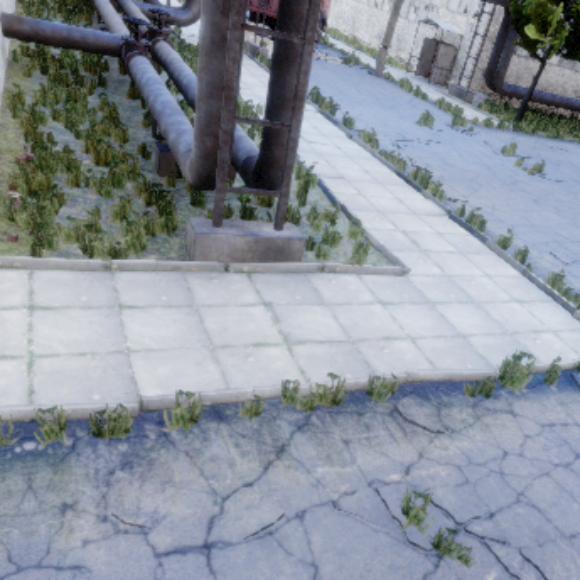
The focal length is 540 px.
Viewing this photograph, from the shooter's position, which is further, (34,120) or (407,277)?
(34,120)

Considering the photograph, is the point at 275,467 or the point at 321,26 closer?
the point at 275,467

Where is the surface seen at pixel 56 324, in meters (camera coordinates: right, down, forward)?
(-2.78, 0.48, 6.88)

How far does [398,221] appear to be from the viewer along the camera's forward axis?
12.5 metres

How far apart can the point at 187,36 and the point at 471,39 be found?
16.4m

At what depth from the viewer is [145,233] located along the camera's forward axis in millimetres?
9420

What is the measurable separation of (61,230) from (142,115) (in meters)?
7.71

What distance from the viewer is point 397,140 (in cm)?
1969

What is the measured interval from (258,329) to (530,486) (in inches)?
159

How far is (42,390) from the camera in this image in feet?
19.1

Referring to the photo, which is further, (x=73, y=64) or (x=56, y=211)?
(x=73, y=64)

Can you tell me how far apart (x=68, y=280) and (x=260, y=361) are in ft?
9.60

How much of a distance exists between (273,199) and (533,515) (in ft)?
26.5

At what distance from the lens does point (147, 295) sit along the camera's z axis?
7.82 meters

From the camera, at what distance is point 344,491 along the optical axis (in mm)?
5165

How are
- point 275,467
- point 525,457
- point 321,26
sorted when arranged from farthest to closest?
1. point 321,26
2. point 525,457
3. point 275,467

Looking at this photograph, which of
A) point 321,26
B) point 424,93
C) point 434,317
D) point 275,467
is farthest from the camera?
point 321,26

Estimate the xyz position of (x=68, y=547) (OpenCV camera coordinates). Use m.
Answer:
(-1.77, 2.07, 4.26)

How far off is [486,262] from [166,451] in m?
8.43

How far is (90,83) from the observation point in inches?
666

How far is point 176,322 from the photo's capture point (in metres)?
7.35

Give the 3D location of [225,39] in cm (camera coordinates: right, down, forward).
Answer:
(-79, -320, 790)

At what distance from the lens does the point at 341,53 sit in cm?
3869
